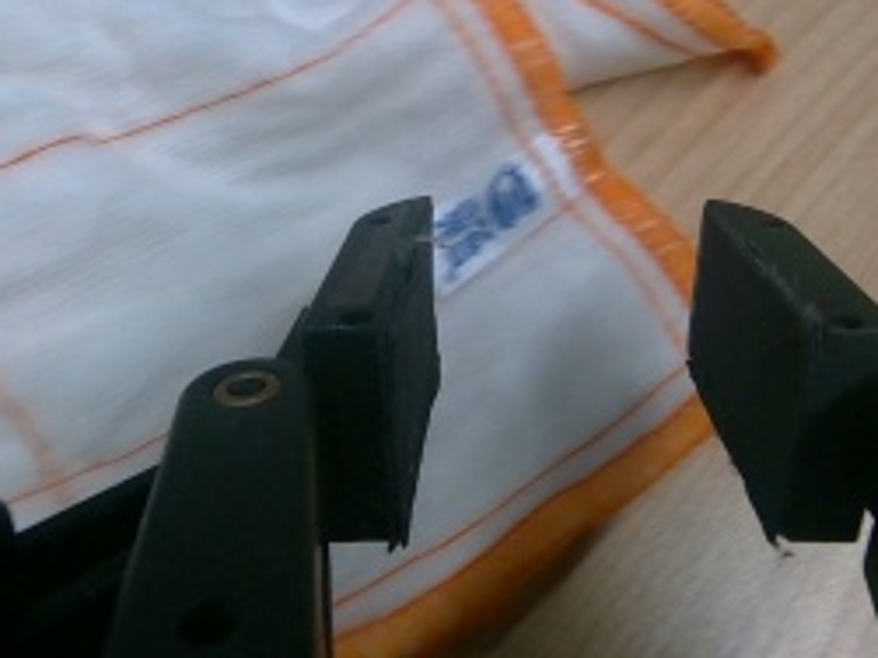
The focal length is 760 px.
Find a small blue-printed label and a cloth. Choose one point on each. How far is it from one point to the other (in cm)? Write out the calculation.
Small blue-printed label: at (484, 218), depth ≈ 12.7 cm
Cloth: at (145, 40), depth ≈ 11.8 cm
Difference across the image ≈ 6.0 cm
Depth difference = 12.7 - 11.8 = 0.9 cm
Straight-line distance = sqrt(difference across the image^2 + depth difference^2) = sqrt(6.0^2 + 0.9^2) = 6.1 cm
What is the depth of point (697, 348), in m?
0.103
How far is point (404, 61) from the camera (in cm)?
12.7
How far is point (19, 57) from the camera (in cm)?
11.0
